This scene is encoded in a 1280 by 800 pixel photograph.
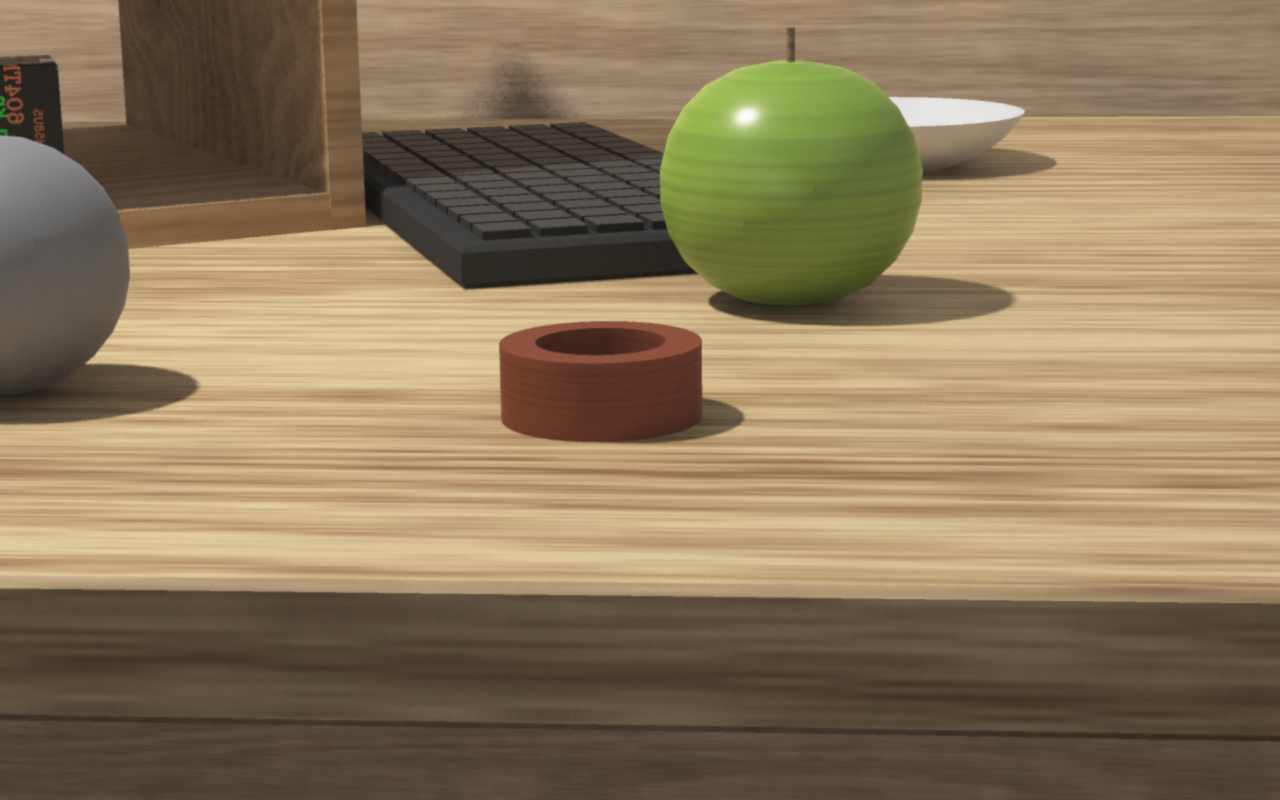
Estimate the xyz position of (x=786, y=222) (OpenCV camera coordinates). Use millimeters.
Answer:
(42, -51, 652)

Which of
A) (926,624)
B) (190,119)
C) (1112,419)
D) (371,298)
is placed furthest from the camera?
(190,119)

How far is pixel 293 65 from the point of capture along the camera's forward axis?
0.857 m

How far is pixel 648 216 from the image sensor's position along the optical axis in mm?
755

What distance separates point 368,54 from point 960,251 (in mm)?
626

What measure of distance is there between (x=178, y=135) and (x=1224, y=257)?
0.468 meters

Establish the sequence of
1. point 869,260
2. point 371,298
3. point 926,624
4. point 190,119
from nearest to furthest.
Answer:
point 926,624, point 869,260, point 371,298, point 190,119

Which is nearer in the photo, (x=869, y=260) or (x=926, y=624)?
(x=926, y=624)

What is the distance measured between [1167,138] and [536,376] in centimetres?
61.5

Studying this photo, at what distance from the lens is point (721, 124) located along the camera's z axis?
0.659 meters

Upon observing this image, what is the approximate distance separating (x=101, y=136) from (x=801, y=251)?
47.4cm

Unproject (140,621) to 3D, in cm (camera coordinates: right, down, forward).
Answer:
(-9.6, 4.3, 43.9)

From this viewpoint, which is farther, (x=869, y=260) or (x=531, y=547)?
(x=869, y=260)

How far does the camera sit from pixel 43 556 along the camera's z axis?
45.2cm

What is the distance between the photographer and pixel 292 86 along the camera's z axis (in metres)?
0.861

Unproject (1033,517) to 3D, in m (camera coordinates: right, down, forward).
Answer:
(0.081, 0.024, 0.469)

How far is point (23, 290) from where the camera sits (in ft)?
1.824

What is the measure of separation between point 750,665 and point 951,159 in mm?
562

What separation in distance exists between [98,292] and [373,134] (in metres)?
0.427

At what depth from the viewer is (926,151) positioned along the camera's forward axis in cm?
94.8

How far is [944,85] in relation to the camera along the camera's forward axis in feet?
4.279

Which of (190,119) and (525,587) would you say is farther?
(190,119)

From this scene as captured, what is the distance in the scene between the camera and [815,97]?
0.656 metres
